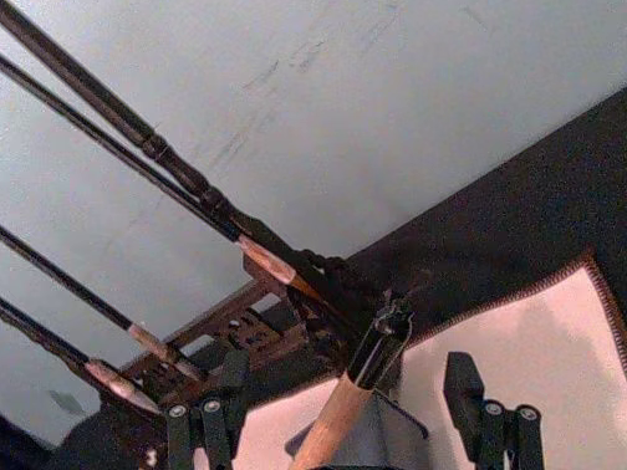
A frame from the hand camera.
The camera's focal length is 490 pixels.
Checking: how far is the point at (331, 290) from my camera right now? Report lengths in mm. About 300 mm.
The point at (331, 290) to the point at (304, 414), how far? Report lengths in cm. About 12.3 cm.
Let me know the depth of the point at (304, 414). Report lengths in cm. About 37.0 cm.
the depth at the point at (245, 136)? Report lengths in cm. About 43.4 cm.
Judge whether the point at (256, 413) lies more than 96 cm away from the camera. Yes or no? No.
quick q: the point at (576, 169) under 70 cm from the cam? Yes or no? Yes.
